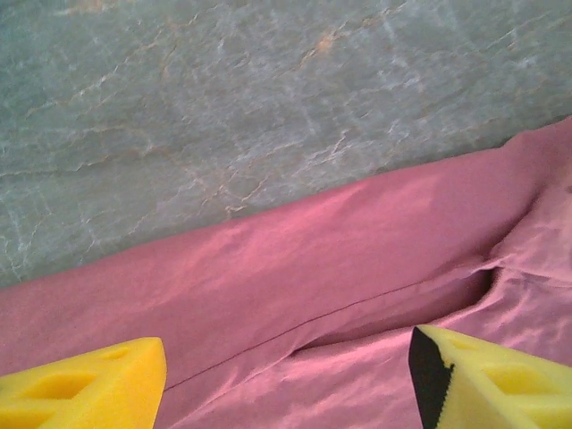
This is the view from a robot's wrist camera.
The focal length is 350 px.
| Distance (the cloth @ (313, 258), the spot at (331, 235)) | 2.1cm |
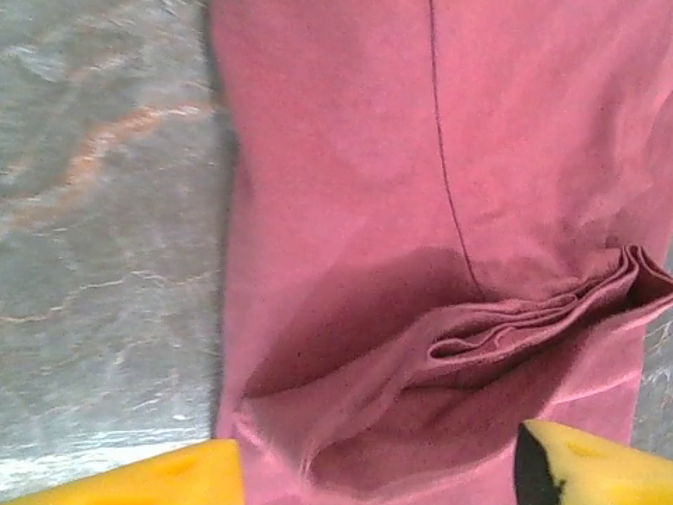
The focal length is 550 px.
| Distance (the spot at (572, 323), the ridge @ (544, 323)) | 1.6cm |
